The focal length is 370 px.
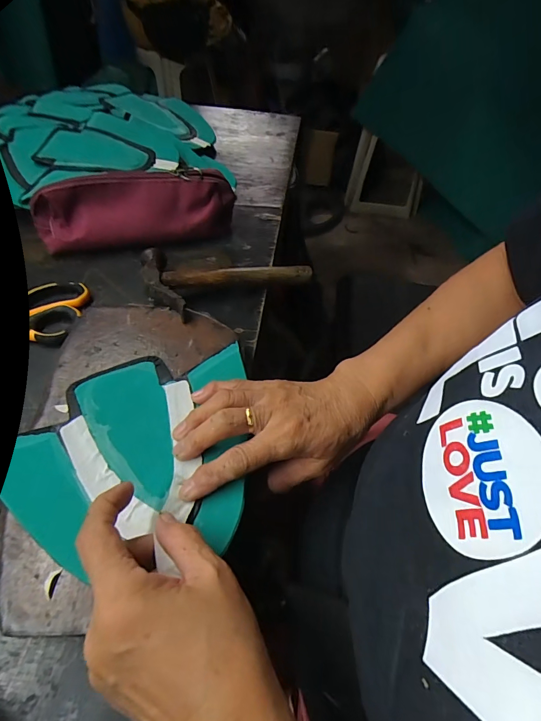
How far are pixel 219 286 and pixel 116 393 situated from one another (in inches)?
6.39

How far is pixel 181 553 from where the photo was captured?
0.210 metres

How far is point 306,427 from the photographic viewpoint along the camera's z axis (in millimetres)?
275

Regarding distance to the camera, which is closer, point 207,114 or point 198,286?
point 198,286

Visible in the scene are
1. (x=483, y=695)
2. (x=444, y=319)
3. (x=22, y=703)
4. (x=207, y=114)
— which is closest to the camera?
(x=483, y=695)

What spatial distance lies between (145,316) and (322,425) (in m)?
0.215

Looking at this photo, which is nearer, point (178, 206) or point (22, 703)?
point (22, 703)

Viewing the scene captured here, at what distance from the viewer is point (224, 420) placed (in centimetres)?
26.3

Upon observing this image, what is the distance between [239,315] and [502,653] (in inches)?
13.19

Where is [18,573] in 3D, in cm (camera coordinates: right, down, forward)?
(-16.1, 13.7, 24.0)

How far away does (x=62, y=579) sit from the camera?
9.40 inches

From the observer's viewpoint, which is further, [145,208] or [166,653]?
[145,208]

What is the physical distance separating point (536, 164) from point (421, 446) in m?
1.951

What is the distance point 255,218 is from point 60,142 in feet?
0.979

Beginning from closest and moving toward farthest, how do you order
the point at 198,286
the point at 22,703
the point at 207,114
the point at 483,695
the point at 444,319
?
the point at 483,695
the point at 22,703
the point at 444,319
the point at 198,286
the point at 207,114

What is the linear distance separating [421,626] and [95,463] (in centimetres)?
23.1

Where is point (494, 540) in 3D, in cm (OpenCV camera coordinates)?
(9.5, 7.7, 15.9)

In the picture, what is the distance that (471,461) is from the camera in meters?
0.177

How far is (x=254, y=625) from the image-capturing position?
18.7cm

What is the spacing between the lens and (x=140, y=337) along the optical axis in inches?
14.35

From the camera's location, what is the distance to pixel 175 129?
614 millimetres

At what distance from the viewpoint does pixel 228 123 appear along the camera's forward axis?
689 millimetres

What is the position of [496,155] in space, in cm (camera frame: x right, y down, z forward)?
(96.7, -87.7, 160.0)
